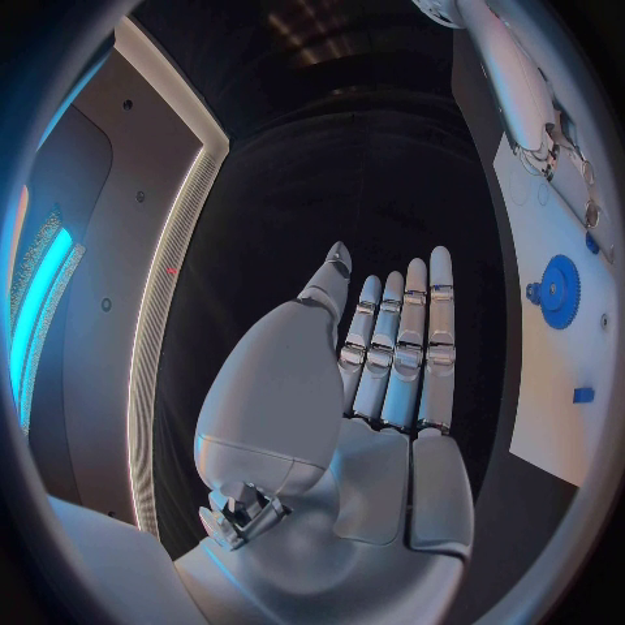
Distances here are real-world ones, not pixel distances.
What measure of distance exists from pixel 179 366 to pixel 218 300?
0.41 m

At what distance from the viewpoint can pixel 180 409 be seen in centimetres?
68.6

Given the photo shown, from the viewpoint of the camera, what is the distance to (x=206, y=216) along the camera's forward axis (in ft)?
3.33

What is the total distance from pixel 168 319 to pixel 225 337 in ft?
2.41

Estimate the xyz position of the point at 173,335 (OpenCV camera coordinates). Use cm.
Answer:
(-83.6, 10.6, 86.8)

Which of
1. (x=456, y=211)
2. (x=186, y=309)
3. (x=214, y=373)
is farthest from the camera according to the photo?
(x=186, y=309)

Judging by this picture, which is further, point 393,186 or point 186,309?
point 186,309

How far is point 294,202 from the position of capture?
0.60m

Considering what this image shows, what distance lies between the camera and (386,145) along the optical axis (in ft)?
1.56

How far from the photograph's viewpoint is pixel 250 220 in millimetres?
710

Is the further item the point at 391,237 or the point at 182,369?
the point at 182,369

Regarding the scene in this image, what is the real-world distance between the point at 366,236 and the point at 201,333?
74.3 centimetres

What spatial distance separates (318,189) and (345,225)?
0.592ft

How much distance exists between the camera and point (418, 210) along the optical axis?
0.39 meters

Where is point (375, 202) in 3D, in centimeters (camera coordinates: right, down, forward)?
(17.5, -25.2, 45.2)

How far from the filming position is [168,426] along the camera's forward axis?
2.325 ft

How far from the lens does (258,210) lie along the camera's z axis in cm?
70.0

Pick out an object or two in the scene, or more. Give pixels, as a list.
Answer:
- gear (559, 281)
